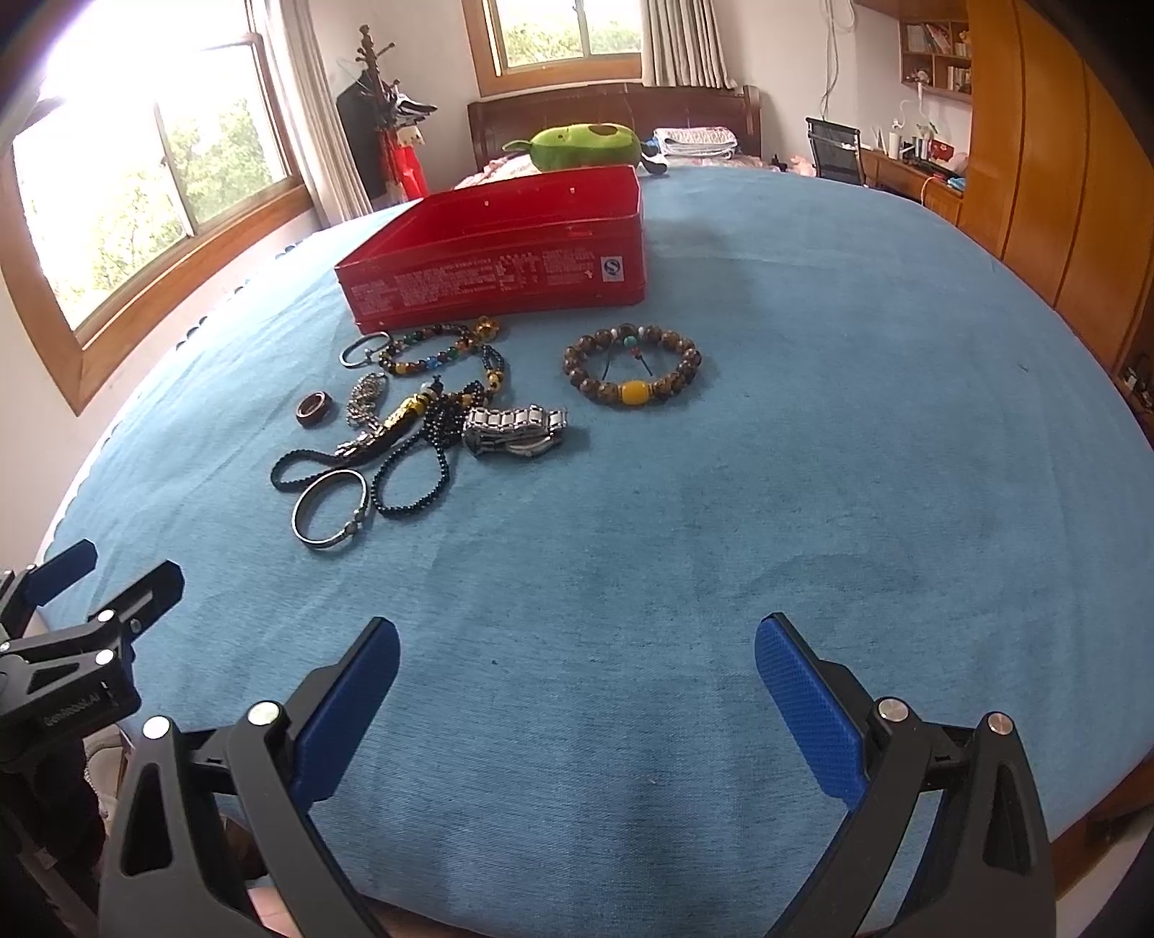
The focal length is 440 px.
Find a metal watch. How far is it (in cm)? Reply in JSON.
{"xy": [513, 429], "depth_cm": 21.5}
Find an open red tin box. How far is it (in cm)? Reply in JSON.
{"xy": [496, 279], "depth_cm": 29.0}
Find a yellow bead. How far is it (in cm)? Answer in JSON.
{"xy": [635, 393], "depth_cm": 22.8}
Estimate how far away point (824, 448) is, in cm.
19.9
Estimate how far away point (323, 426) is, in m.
0.263
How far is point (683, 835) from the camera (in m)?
0.107
